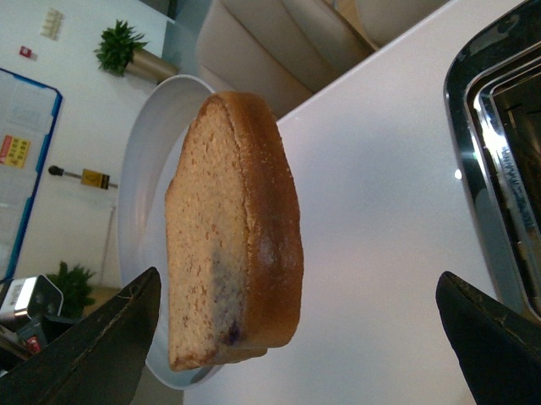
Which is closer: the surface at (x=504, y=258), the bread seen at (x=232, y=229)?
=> the bread seen at (x=232, y=229)
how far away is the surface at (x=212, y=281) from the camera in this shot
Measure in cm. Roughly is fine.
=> about 13cm
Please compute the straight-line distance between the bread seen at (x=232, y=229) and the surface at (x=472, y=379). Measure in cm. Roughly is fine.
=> about 8cm
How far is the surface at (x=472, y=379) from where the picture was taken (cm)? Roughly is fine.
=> about 9cm
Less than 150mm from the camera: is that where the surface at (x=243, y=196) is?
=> yes
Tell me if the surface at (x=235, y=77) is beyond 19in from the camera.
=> yes
